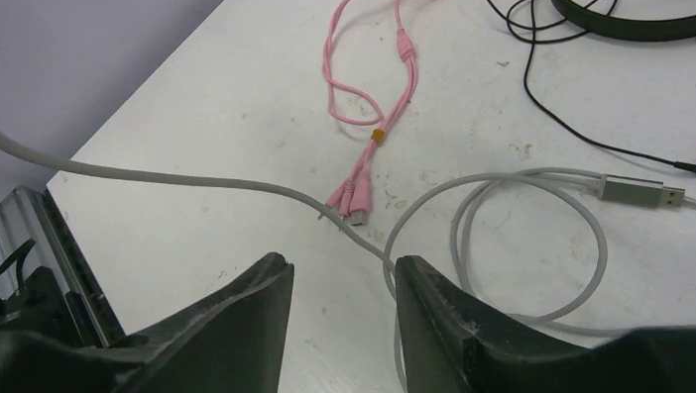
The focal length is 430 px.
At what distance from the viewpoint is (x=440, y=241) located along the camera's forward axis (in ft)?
1.083

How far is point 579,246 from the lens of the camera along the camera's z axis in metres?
0.288

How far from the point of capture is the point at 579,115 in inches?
13.17

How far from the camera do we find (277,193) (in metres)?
0.421

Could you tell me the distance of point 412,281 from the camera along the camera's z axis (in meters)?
0.119

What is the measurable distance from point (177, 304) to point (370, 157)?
22.8 cm

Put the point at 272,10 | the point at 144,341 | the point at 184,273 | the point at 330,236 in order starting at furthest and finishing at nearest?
the point at 272,10 > the point at 184,273 > the point at 330,236 > the point at 144,341

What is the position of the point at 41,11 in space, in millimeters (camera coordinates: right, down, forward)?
(-384, -232, 542)

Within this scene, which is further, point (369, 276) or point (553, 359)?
point (369, 276)

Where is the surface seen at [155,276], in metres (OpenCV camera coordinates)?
(-0.195, 0.082, 0.434)

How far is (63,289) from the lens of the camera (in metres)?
0.479

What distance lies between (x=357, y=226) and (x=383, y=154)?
72 millimetres

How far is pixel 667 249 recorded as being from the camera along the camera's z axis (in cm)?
26.6

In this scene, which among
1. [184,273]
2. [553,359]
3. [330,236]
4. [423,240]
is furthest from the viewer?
[184,273]

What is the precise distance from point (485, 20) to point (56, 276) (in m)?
0.546

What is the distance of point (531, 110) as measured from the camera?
35.4 centimetres

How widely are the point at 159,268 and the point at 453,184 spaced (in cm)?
30.3

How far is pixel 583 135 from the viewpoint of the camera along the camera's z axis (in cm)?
32.5

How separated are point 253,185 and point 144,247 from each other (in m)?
0.144

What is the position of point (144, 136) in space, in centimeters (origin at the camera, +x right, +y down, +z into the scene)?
(-26.5, -7.8, 56.1)

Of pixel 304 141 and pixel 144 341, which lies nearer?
pixel 144 341

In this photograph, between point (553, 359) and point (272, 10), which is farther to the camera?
point (272, 10)

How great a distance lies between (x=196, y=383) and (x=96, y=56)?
0.673 m
